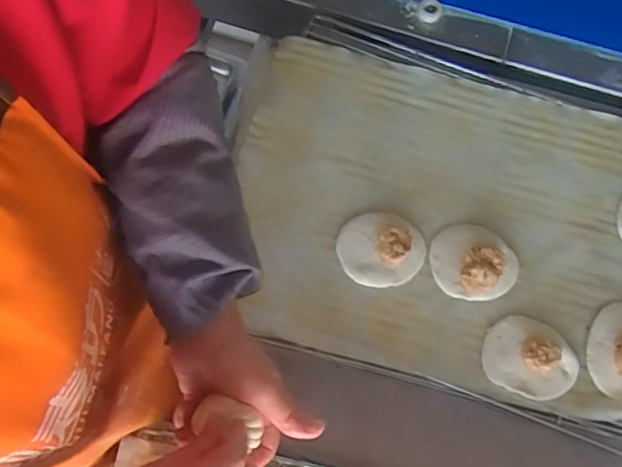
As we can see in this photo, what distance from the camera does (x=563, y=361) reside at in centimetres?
63.0

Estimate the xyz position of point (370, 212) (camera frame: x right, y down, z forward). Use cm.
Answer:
(7.3, -2.6, 67.6)

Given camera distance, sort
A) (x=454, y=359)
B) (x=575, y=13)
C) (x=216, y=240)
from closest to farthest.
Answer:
(x=216, y=240) → (x=454, y=359) → (x=575, y=13)

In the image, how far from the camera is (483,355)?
2.089ft

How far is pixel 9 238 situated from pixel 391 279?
1.525 ft

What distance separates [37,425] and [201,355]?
126 millimetres

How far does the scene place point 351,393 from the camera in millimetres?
678

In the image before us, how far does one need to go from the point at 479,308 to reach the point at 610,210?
210 millimetres

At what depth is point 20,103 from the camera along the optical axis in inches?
10.26

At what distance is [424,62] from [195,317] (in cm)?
50.6

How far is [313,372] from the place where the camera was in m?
0.660

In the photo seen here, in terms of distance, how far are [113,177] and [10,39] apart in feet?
0.503

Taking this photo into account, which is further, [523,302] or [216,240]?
[523,302]

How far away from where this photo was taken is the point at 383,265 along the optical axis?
25.79 inches

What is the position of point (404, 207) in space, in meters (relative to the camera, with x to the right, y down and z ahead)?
(0.115, -0.032, 0.687)

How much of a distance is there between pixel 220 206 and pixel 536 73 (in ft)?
1.708

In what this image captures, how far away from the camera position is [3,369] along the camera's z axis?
0.275 meters

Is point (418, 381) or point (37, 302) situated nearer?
point (37, 302)

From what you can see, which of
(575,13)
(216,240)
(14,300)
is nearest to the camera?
(14,300)

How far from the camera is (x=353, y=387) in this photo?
0.675 m

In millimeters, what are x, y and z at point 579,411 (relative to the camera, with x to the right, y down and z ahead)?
(301, 199, 621)

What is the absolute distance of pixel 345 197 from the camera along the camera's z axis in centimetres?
68.9

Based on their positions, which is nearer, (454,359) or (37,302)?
(37,302)
